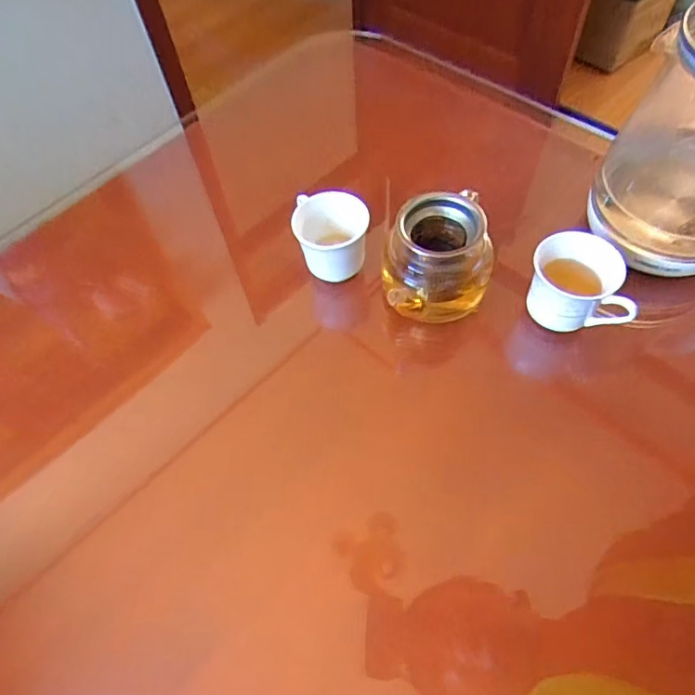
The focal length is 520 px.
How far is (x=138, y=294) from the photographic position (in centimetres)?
186.8

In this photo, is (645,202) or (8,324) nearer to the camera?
(645,202)

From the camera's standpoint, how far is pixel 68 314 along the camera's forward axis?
65.85 inches

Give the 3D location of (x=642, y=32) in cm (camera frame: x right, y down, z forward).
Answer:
(103.2, -109.6, 186.5)

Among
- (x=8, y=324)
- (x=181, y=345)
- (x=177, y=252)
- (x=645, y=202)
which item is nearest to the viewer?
(x=645, y=202)

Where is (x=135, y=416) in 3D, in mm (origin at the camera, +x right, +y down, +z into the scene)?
(-928, 305, 2268)

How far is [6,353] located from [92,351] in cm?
28.1

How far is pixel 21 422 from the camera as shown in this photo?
1.781 m

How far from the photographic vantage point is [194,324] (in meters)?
2.176

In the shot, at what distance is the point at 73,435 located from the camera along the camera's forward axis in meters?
2.018

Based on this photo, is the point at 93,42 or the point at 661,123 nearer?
the point at 661,123

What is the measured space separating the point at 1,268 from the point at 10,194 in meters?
0.480

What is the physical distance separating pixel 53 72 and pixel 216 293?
3.035 ft

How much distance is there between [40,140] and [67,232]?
332 mm

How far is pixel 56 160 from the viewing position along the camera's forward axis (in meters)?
1.661

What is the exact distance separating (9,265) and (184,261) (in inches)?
24.42

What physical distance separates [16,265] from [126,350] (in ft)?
1.941

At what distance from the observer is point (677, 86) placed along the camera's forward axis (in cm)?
47.1

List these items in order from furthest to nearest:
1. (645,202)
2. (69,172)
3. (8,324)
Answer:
1. (69,172)
2. (8,324)
3. (645,202)

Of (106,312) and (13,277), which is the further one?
(106,312)

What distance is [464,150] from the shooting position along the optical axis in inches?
34.20

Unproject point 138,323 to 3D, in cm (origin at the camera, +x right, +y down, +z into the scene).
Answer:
(-77.7, -8.6, 194.8)

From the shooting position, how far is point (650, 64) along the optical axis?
198.9 cm
